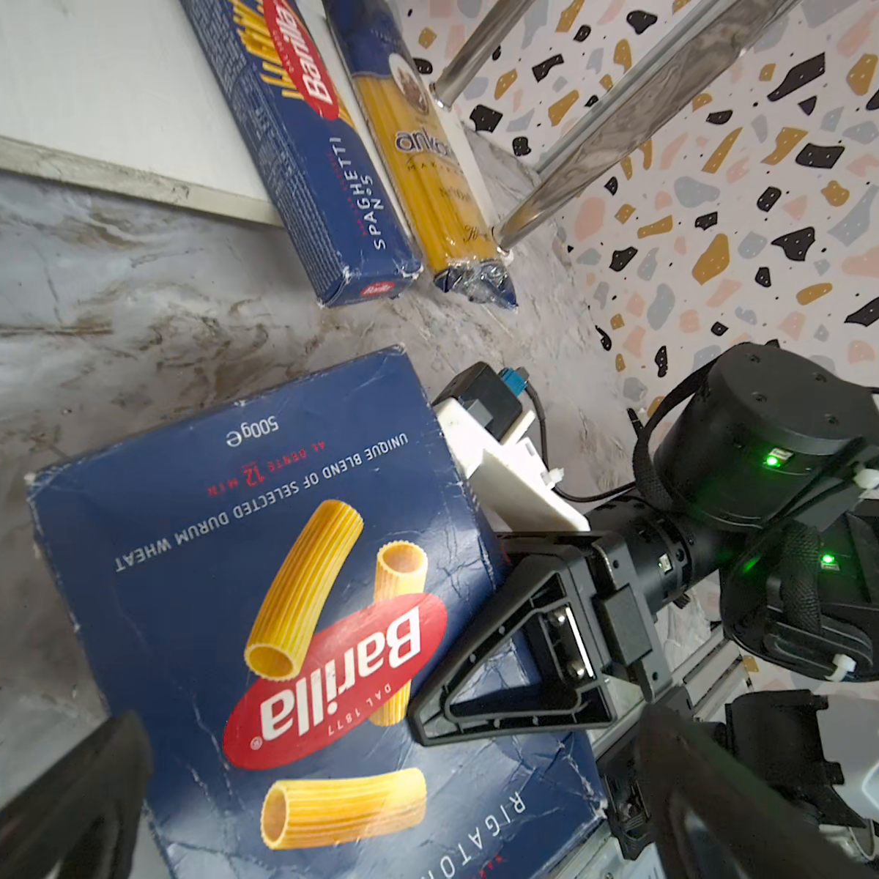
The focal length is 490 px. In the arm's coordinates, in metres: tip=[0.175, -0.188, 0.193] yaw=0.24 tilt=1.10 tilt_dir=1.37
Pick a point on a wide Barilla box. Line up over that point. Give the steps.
Wide Barilla box: pixel (299, 130)
Where the gripper would land: (219, 733)
Gap right in the image ~ 0.000 m
Gap up in the image ~ 0.284 m
Image right, in the arm's axes = (cos(yaw), sin(yaw)) = (cos(0.24), sin(0.24)) = (0.971, 0.238)
Image up, in the arm's axes = (-sin(yaw), cos(yaw)) = (-0.238, 0.971)
Move = gap right * image right + gap up * image up = 0.000 * (0.971, 0.238) + 0.284 * (-0.238, 0.971) = (-0.068, 0.276) m
New position = tip + move = (0.175, -0.188) + (-0.068, 0.276) = (0.107, 0.088) m
Length of the move = sqrt((-0.068)**2 + 0.276**2) = 0.284 m
Lined up already (within 0.02 m)? 0.284 >= 0.02, so no
